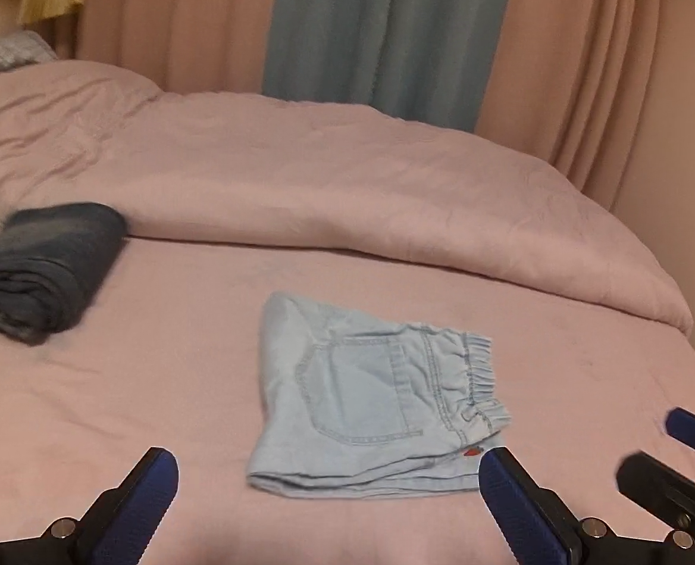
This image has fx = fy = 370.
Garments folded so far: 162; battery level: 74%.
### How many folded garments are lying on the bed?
There are two folded garments on the bed.

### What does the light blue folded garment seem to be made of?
It seems to be made of denim.

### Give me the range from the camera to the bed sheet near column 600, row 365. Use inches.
17.5 inches.

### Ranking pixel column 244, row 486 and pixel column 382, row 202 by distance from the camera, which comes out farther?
Pixel column 382, row 202.

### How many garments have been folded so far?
So far, 162 garments have been folded.

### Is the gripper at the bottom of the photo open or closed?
It is open.

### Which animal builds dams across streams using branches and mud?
The beaver

